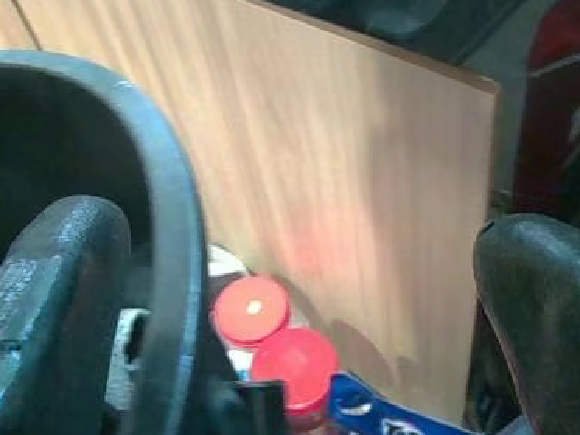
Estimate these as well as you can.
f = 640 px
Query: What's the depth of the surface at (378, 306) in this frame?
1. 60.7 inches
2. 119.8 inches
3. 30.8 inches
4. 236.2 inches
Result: 3
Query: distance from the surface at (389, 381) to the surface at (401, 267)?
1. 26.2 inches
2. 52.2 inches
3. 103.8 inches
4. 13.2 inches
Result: 4
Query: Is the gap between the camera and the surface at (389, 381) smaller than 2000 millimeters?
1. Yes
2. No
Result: 1
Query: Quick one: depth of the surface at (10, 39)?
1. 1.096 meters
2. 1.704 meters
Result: 1
